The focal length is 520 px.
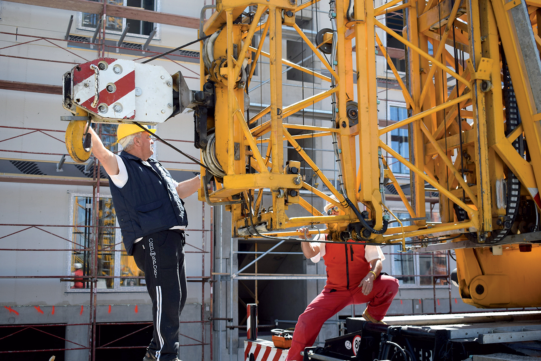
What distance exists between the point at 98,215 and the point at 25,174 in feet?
6.08

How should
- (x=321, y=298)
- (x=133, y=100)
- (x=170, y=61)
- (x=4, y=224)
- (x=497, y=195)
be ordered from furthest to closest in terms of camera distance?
(x=170, y=61), (x=4, y=224), (x=321, y=298), (x=497, y=195), (x=133, y=100)

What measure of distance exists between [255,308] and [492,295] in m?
3.47

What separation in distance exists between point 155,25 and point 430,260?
982 centimetres

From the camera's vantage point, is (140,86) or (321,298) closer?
(140,86)

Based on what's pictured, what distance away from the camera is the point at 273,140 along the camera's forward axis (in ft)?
13.5

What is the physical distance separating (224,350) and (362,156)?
8.35m

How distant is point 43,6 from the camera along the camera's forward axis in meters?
11.6

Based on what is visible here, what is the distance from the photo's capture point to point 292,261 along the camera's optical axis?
1436cm

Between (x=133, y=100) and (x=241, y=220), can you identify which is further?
(x=241, y=220)

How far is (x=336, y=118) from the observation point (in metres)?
4.70

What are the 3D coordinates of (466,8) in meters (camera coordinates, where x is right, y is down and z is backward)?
(1.91, -1.68, -5.11)

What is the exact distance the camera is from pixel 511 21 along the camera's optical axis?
466 cm

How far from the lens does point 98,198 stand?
35.3 ft

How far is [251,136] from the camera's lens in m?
4.05

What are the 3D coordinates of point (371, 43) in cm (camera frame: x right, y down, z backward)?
(91, -123, -471)

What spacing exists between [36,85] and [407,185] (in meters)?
9.08

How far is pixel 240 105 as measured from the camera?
4539 mm

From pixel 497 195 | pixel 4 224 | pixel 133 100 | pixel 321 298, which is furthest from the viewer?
pixel 4 224

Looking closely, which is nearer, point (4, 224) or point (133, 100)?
point (133, 100)

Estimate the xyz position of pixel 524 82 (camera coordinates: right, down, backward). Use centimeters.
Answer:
(225, -87, -462)

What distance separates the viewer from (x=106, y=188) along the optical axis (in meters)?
12.2

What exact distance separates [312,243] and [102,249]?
6.39m
